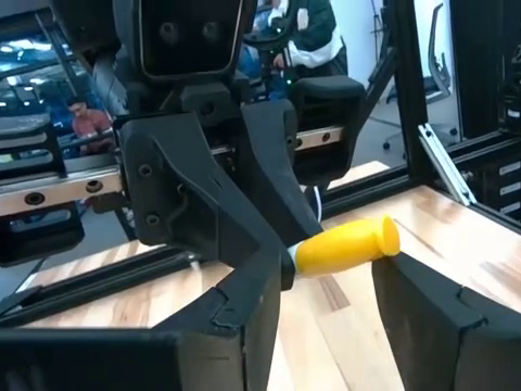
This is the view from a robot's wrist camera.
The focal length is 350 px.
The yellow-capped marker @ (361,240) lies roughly 2.5 centimetres from the fingertips.
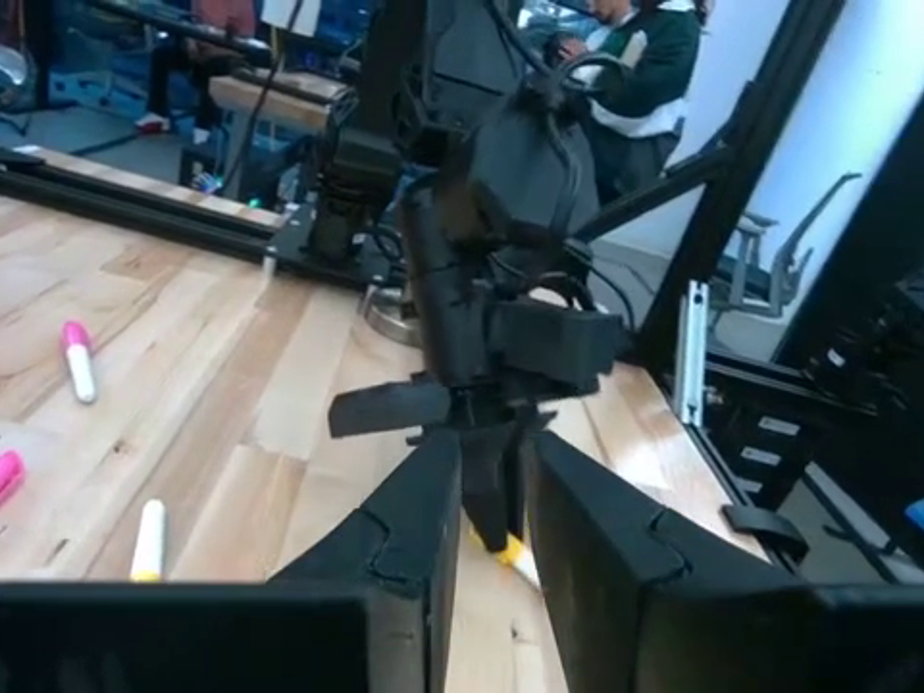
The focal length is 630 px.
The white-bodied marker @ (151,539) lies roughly 23.4 centimetres from the fingertips.
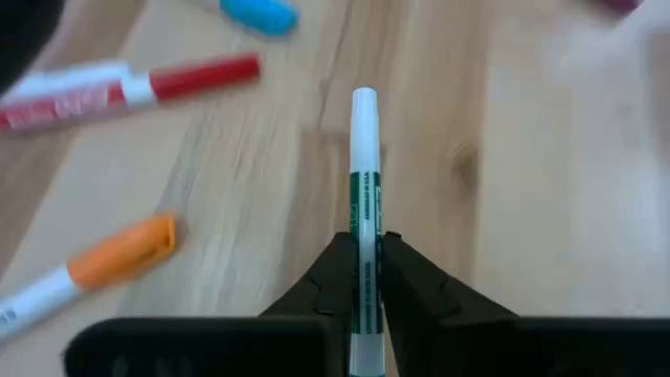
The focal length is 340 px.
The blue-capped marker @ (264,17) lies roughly 12.1 centimetres from the fingertips.
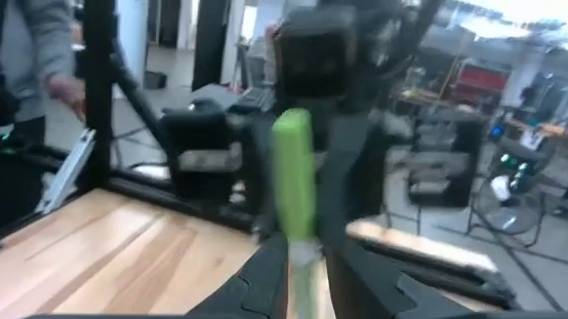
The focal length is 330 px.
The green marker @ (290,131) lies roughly 3.8 centimetres from the fingertips.
